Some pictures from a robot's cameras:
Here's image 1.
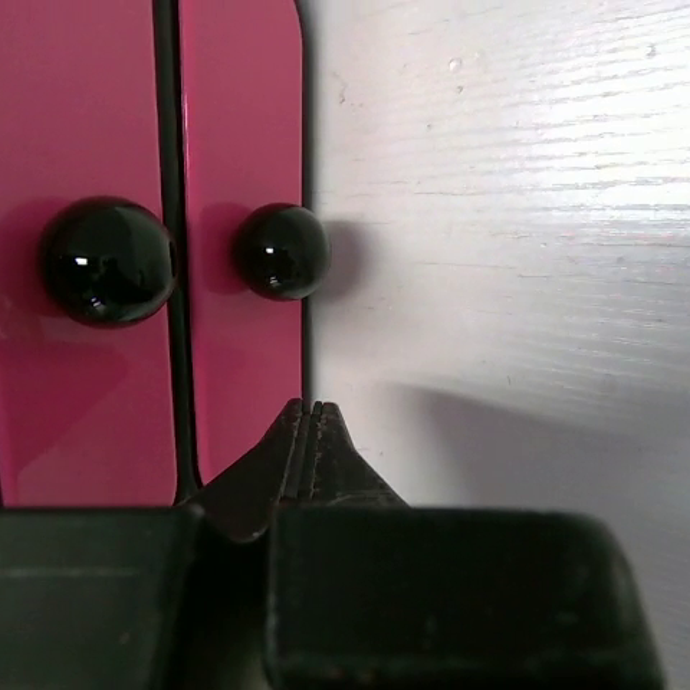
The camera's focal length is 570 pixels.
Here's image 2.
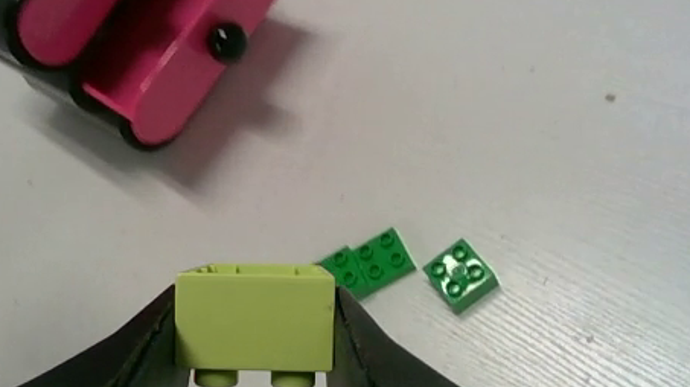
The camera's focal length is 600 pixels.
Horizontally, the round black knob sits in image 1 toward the left.
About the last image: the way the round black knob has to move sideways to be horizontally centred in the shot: right.
